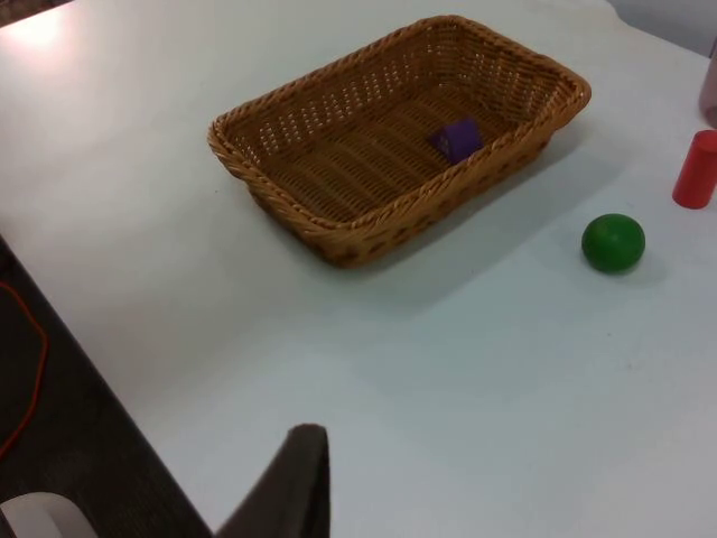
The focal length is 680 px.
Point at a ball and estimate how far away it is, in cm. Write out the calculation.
Position in the image: (613, 240)
Edge pixels: (613, 214), (613, 272)
Size in the image = 272 - 214 = 58 px
Actual size: about 4.4 cm
Depth = focal length * actual size / size in the image = 680 * 4.4 / 58 = 51.6 cm
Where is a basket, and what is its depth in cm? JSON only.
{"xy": [332, 154], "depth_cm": 63.2}
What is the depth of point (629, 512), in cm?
40.1
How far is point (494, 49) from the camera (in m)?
0.645
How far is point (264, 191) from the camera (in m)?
0.513
